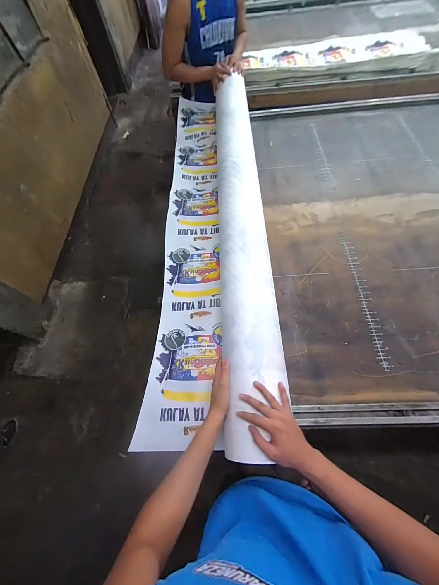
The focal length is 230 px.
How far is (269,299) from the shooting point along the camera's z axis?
0.664 m

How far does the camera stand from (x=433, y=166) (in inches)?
45.41

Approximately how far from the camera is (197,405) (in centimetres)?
67.4

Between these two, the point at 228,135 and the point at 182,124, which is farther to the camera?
the point at 182,124

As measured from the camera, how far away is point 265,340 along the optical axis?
576 mm

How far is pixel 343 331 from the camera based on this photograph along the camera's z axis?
2.497ft

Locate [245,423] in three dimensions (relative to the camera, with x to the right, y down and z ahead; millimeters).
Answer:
(57, 289, 499)

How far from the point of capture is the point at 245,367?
55.0 cm

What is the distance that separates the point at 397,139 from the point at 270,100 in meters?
1.110

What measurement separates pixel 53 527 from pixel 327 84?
11.383ft

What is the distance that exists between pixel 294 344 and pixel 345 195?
2.553 feet

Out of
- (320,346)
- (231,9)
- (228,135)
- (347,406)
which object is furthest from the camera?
(231,9)

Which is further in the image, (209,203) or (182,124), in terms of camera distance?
(182,124)

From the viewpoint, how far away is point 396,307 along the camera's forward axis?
2.552 feet

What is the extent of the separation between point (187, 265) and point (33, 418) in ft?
4.827

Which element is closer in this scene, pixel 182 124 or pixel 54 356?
pixel 182 124

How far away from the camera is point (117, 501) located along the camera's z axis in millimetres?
1306

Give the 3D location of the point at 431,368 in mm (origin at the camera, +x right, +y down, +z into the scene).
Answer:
(646, 230, 691)

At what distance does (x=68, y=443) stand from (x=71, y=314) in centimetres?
88.2

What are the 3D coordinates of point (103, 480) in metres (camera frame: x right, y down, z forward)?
(-0.690, 1.115, 1.345)

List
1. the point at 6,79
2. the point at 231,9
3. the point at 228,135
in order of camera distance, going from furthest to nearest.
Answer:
the point at 6,79
the point at 231,9
the point at 228,135

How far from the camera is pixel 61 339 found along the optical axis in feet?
5.612

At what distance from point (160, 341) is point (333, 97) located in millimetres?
2363
